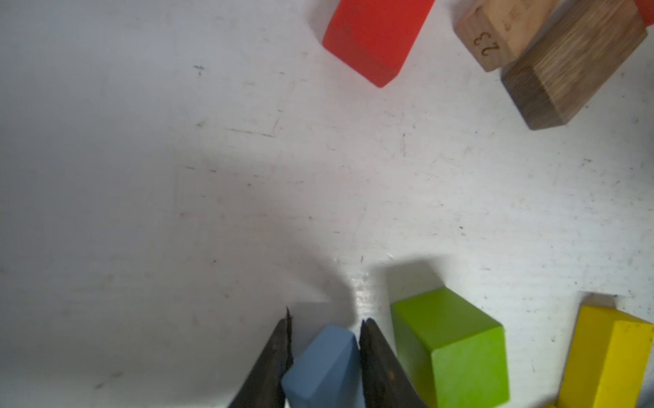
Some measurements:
**I'd like the distance from the camera to the green cube at (450, 349).
(A) 3in
(B) 2in
(C) 5in**
A

**In this image, is the blue block at (324, 367) over 2.2in away from the camera?
(A) Yes
(B) No**
A

**If I'm looking through this camera, how far away is the spot at (390, 240)?
(A) 4in
(B) 7in
(C) 2in**
A

**What's the range from the camera to the spot at (125, 393)?
(A) 2in
(B) 3in**
B

**Distance from camera to the spot at (217, 267): does it exceed 1.6in?
(A) Yes
(B) No**
A

**i need the depth for the spot at (461, 28)
(A) 2in
(B) 4in
(C) 7in**
B

**Along the viewing direction, how far away is the spot at (284, 110)?
(A) 4in
(B) 7in
(C) 12in**
A

